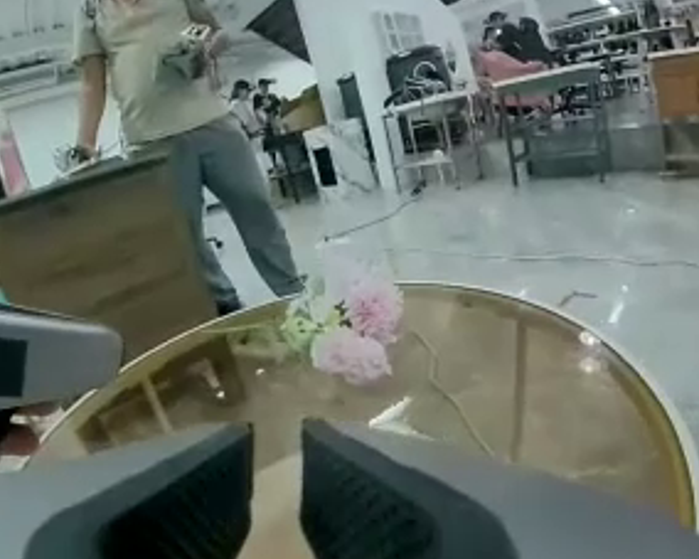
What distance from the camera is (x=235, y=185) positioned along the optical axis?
1.265 metres

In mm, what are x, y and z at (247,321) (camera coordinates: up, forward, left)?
(-65, 550, 152)

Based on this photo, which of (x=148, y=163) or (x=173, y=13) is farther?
(x=173, y=13)

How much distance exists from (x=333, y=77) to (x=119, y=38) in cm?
368.2

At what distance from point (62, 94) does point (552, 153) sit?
235.83 inches

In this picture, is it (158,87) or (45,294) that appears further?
(158,87)

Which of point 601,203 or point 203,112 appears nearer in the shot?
point 203,112

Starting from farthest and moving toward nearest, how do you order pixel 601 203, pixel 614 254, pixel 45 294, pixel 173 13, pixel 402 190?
pixel 402 190, pixel 601 203, pixel 614 254, pixel 173 13, pixel 45 294

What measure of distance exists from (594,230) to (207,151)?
1770mm

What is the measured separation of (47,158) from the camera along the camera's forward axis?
4.034m

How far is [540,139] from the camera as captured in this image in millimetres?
2801

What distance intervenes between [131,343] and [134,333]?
0.085ft

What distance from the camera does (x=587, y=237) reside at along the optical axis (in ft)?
5.441

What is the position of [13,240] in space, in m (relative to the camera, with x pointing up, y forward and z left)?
(0.067, 0.591, 0.694)

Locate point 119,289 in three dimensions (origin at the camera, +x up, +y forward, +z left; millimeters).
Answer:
(-33, 771, 531)

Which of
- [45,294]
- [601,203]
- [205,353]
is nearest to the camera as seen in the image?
[205,353]

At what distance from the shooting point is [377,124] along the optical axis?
3737 millimetres

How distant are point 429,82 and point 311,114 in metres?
2.017

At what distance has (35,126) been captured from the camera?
3827mm

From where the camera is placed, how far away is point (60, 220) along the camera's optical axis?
653 millimetres

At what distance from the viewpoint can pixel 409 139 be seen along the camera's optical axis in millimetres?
3693

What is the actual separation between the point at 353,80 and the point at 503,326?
166.28 inches

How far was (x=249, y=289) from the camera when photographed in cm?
201.8
